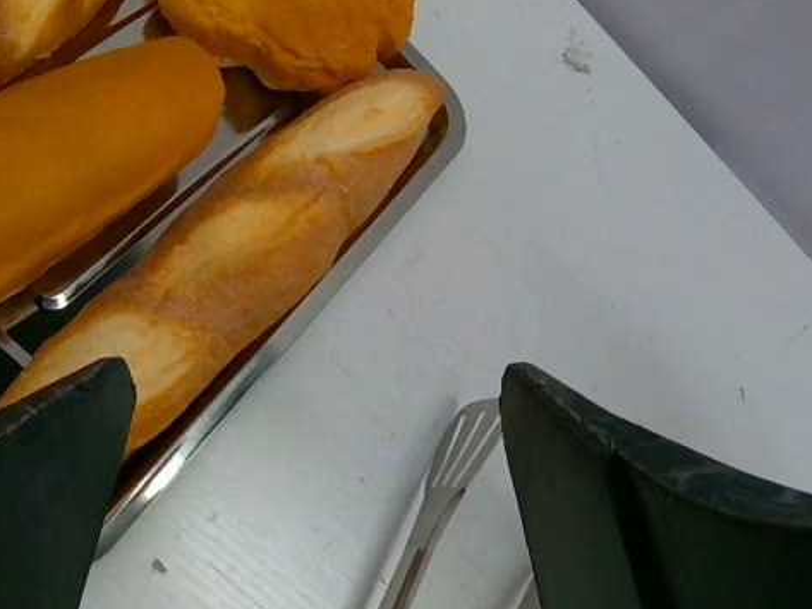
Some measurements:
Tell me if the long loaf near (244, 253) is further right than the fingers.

No.

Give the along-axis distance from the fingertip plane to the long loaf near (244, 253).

0.11 meters.

